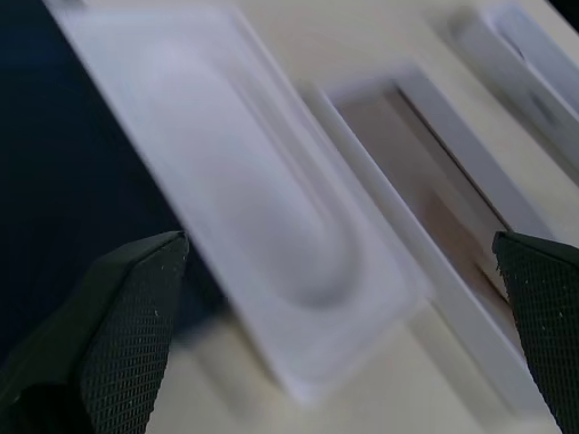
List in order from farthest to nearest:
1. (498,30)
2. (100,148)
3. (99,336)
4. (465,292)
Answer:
(498,30), (465,292), (100,148), (99,336)

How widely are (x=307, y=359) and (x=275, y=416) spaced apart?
0.071 feet

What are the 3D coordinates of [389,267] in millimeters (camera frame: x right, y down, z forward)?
(43, 22, 194)

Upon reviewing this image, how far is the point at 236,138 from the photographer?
0.185m

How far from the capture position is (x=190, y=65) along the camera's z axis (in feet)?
0.623

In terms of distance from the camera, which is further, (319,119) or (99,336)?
(319,119)

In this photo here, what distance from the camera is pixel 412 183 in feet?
0.743

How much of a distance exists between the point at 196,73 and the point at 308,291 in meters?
0.102

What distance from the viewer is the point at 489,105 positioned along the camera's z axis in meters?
0.318

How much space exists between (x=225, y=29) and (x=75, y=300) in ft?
0.572

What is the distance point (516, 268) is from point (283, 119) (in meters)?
0.133

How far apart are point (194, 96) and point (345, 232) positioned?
8.5 cm

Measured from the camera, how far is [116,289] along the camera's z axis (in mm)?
69

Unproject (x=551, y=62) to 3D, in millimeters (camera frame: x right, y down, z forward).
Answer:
(226, -134, 376)

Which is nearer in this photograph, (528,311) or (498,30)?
(528,311)

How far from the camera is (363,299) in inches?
7.10

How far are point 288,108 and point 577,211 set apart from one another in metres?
0.233

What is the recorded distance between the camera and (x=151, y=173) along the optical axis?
15.6 centimetres

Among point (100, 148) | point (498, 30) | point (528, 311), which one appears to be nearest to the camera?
point (528, 311)

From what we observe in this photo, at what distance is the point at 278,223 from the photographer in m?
0.176

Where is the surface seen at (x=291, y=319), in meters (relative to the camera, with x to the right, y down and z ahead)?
(0.001, 0.036, 0.159)

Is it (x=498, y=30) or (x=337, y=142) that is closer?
(x=337, y=142)

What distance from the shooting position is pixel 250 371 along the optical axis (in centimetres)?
14.4
